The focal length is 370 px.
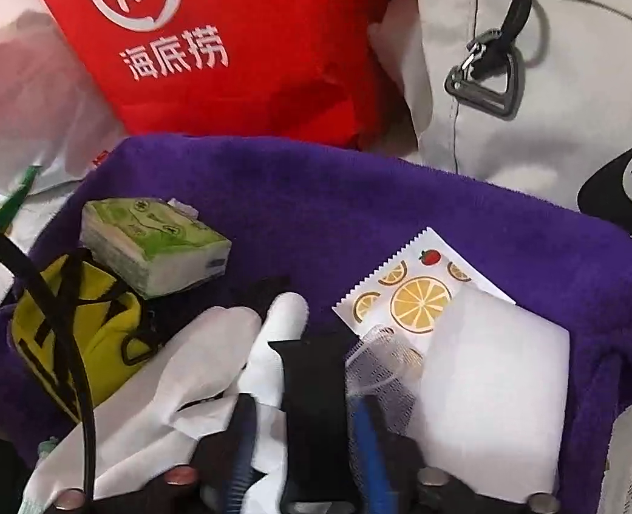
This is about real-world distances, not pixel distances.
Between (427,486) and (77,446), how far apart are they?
0.417 feet

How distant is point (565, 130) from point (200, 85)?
20.5 cm

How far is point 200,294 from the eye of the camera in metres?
0.192

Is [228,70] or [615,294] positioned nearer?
[615,294]

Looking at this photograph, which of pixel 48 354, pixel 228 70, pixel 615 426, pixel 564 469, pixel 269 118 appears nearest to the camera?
pixel 564 469

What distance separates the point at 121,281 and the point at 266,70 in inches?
5.35

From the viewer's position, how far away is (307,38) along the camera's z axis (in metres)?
0.166

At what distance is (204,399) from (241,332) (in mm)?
32

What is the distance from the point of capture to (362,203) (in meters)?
0.193

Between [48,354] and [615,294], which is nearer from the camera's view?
[615,294]

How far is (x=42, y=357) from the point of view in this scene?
6.32 inches

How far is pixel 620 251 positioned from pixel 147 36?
0.928 feet

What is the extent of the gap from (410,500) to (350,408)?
49 mm

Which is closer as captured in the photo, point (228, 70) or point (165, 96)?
point (228, 70)

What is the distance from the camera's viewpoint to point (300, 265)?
191 mm

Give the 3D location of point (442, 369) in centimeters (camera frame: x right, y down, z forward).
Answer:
(4.2, 3.6, 11.5)

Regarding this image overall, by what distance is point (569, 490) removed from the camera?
0.085 metres

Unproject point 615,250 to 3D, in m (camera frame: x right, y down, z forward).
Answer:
(0.132, -0.009, 0.126)

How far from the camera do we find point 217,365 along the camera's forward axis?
137 mm

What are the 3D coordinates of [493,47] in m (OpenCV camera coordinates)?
(0.076, -0.094, 0.131)

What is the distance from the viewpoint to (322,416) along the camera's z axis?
0.372 ft

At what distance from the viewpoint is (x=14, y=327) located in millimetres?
169

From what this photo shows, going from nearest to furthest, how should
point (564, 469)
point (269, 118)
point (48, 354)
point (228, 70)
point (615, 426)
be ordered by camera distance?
point (564, 469)
point (615, 426)
point (48, 354)
point (228, 70)
point (269, 118)
